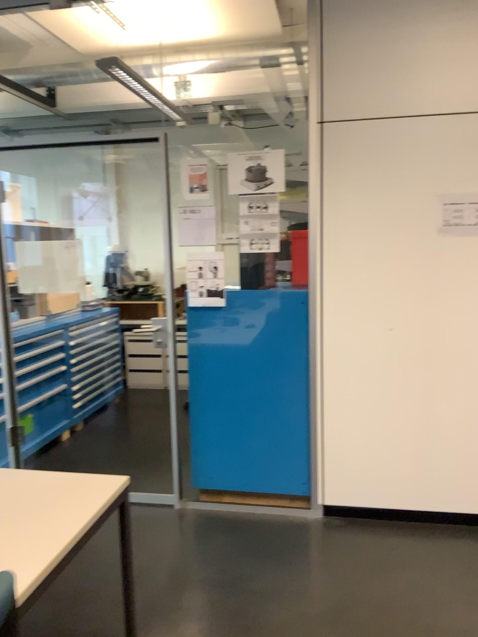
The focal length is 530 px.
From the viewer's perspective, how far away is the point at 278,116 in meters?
3.39

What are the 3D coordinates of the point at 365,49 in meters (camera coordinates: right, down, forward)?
(0.61, -1.30, 2.58)

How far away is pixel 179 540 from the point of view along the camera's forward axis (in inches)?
106

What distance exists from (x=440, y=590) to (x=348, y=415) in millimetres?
902

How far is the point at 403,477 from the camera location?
2836 millimetres

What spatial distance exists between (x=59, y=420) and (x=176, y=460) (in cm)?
152

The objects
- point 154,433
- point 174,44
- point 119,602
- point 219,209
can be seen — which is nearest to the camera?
point 119,602

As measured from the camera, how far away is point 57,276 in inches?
121

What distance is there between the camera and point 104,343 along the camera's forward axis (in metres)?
5.00

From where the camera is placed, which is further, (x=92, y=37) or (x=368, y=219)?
(x=92, y=37)

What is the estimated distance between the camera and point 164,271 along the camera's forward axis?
9.57 feet

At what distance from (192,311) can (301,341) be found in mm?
627

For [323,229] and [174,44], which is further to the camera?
[174,44]

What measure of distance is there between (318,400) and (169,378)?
829 mm

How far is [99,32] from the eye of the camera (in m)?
4.16

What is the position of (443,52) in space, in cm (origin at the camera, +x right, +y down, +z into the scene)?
(97, -126, 253)

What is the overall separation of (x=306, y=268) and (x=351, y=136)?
0.69 meters

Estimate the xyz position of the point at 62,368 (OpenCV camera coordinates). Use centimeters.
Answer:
(-139, 40, 416)

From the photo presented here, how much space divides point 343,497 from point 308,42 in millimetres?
2381

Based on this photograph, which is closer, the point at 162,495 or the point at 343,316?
the point at 343,316

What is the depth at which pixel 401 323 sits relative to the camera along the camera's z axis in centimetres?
273

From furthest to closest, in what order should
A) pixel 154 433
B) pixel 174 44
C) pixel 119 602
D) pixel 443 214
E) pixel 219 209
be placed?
pixel 174 44 > pixel 154 433 > pixel 219 209 > pixel 443 214 > pixel 119 602

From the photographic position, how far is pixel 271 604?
7.23ft
